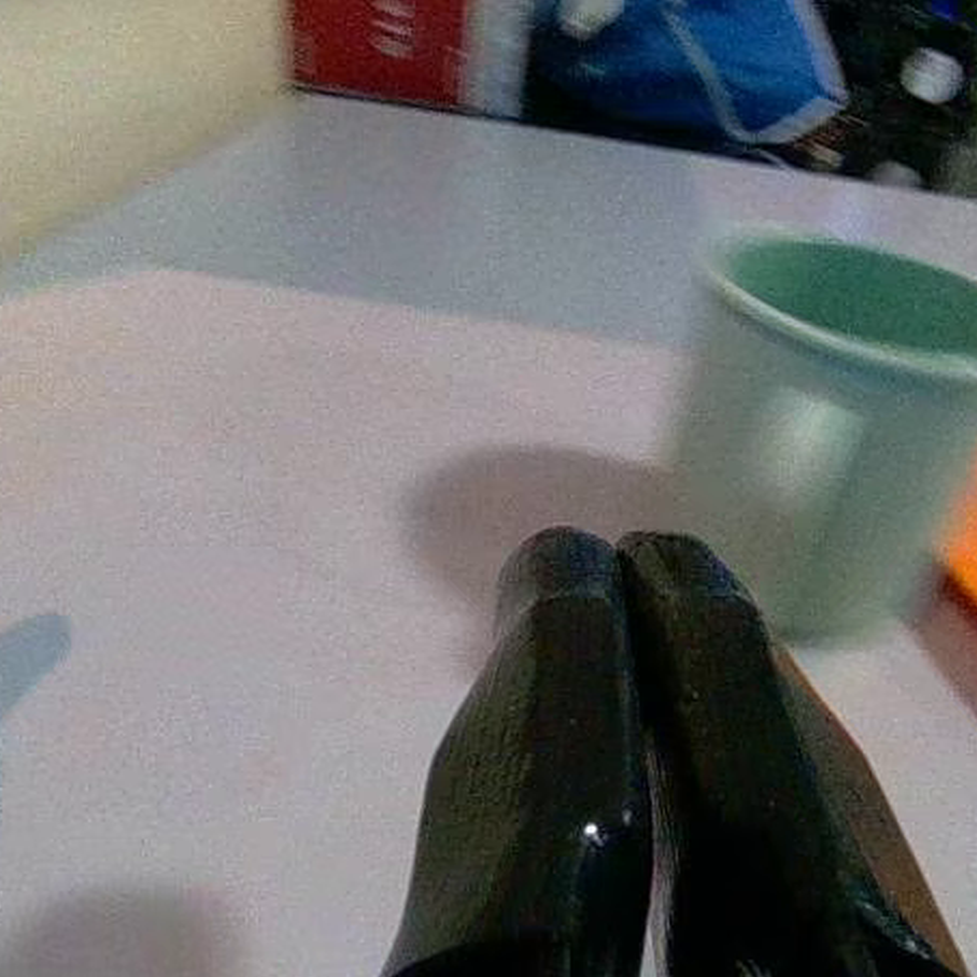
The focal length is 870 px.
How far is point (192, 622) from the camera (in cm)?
20.4
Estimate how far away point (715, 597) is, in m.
0.078
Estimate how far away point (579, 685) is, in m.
0.066
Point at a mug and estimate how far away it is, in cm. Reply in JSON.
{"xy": [851, 381], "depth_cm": 17.6}
